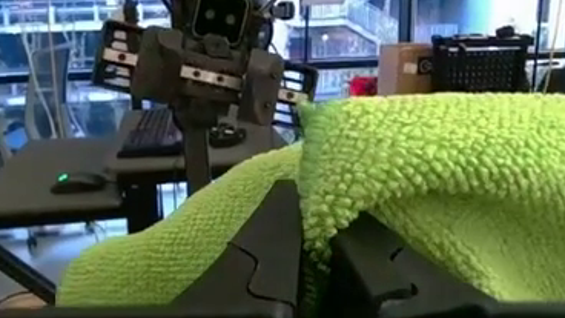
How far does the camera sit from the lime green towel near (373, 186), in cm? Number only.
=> 9.0
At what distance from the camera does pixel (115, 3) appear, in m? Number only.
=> 3.333
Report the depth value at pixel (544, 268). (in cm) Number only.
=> 10.4
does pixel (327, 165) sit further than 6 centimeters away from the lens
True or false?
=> true
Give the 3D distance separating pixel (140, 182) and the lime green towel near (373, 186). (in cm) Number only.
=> 111.9
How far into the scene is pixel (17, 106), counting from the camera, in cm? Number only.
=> 342.0
